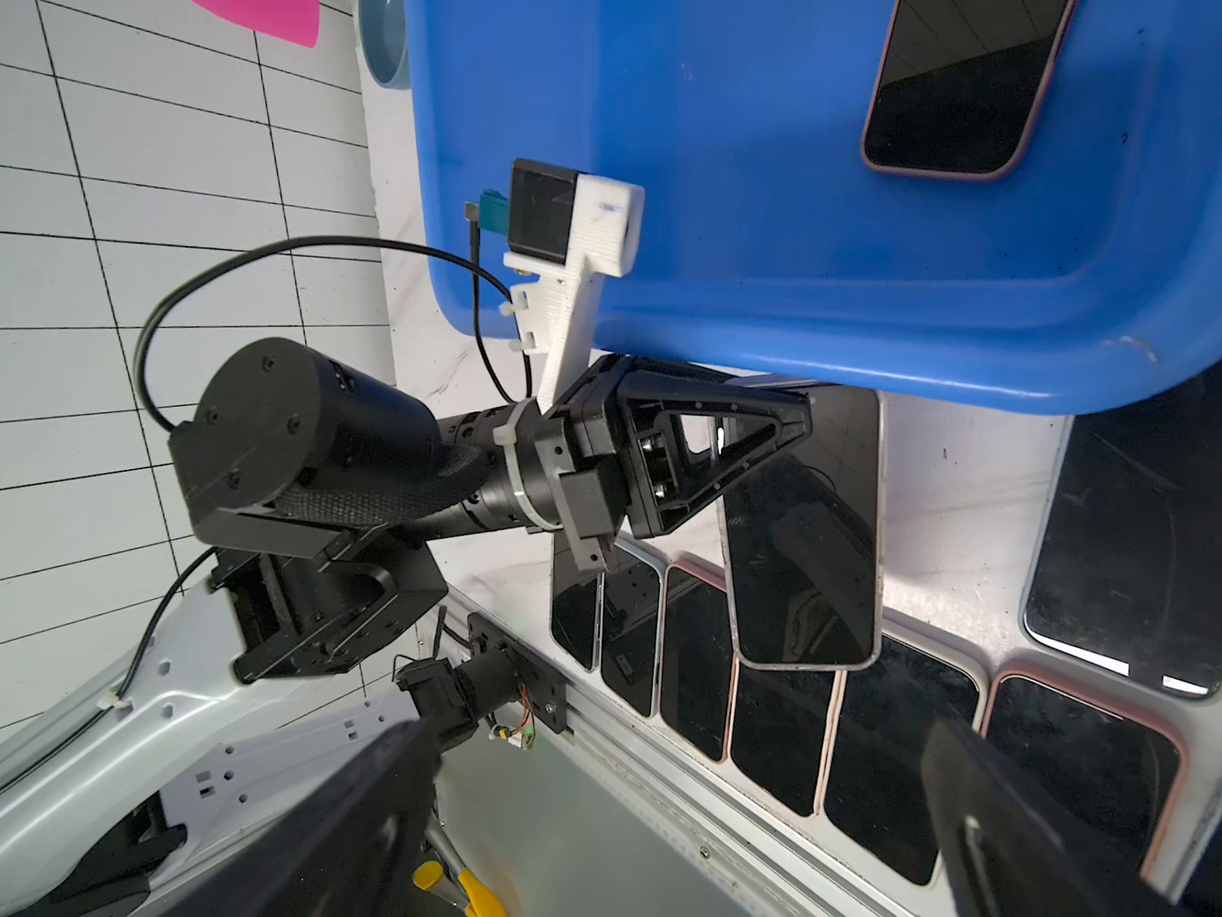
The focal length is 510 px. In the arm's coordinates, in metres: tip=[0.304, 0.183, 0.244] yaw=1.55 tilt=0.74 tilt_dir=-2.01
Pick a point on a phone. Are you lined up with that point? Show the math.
Phone: pixel (968, 52)
Where the gripper would land if it went straight down: (969, 500)
Offset right in the image ~ -0.014 m
Offset up in the image ~ 0.191 m
Image right, in the arm's axes = (cos(yaw), sin(yaw)) = (cos(1.55), sin(1.55)) = (0.021, 1.000)
Image up, in the arm's axes = (-sin(yaw), cos(yaw)) = (-1.000, 0.021)
Move = offset right * image right + offset up * image up = -0.014 * (0.021, 1.000) + 0.191 * (-1.000, 0.021) = (-0.191, -0.010) m
Target = tip + move = (0.304, 0.183) + (-0.191, -0.010) = (0.113, 0.173) m
Distance to move = sqrt((-0.191)**2 + (-0.010)**2) = 0.191 m
Lined up (within 0.02 m)? 0.191 >= 0.02, so no
